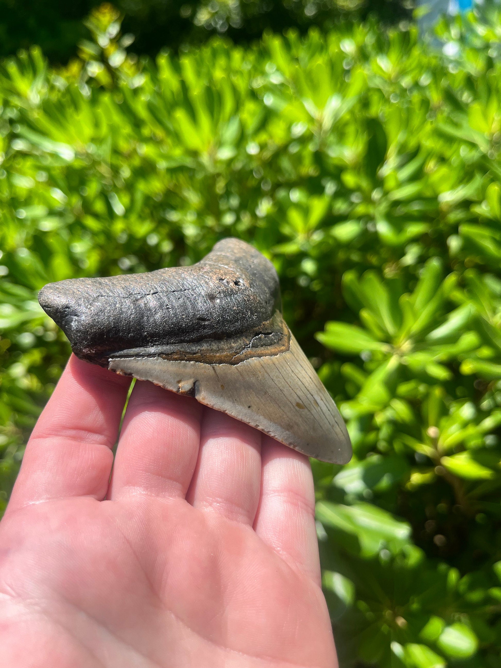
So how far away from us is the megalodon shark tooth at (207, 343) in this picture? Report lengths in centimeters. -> about 17.1 cm
